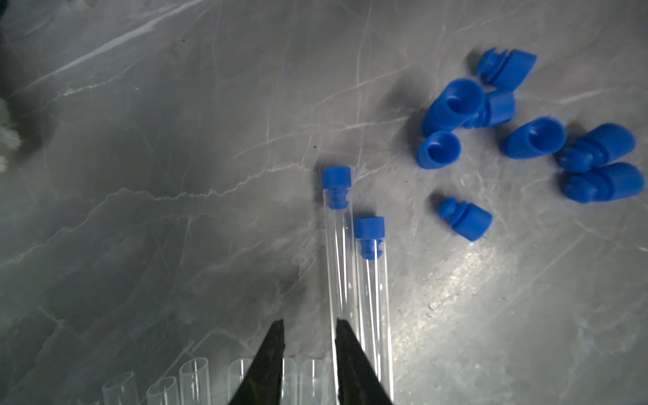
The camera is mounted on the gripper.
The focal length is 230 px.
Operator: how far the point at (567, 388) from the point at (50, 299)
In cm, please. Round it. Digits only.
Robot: 31
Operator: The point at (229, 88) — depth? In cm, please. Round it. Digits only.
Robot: 14
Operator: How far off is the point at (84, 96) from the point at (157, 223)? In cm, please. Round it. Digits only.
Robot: 10
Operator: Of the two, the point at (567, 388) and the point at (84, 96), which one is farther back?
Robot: point at (84, 96)
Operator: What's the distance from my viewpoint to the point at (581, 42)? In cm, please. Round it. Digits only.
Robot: 11
